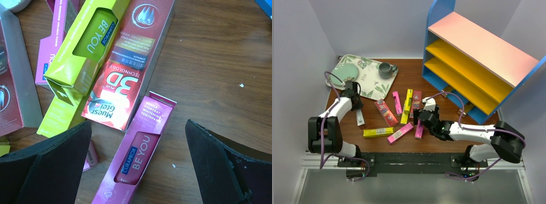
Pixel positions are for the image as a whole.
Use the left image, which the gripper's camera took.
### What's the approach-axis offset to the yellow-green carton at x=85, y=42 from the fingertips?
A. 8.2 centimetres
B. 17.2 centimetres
A.

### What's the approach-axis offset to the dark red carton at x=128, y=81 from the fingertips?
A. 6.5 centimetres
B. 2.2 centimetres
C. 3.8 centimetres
A.

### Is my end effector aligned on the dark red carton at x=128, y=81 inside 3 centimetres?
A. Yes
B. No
A.

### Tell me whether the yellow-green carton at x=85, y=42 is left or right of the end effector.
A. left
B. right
A.

